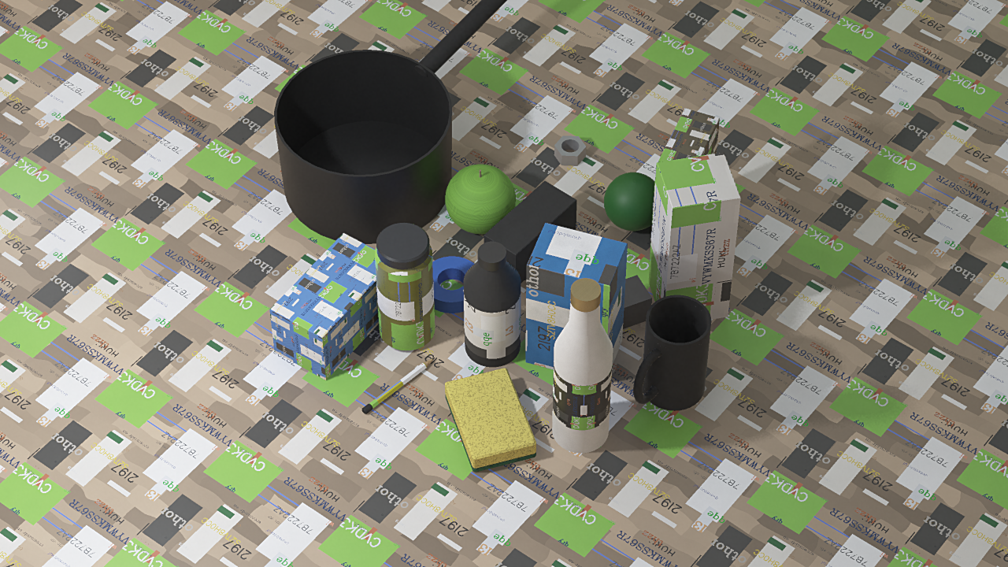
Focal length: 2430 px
Input: Measure the spot at pixel column 859, row 227 to the mug at column 674, row 353, straight line.
Output: About 1.2 feet
Input: Measure the jar at column 405, row 287 to the box at column 328, row 309, straight line.
Output: About 0.3 feet
Input: Measure the spot at pixel column 289, row 106 to the spot at pixel column 850, row 179, straight line.
Output: About 2.1 feet
